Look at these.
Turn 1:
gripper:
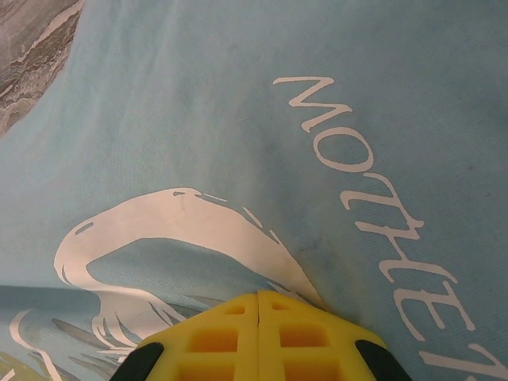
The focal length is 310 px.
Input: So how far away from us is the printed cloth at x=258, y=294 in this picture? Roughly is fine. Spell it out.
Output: four inches
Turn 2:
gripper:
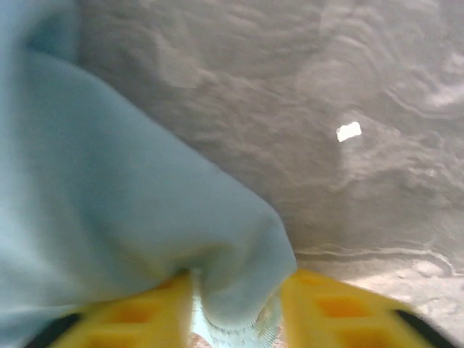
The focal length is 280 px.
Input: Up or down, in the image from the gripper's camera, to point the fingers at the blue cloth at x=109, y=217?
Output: up
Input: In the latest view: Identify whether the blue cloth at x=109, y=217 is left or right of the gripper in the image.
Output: left
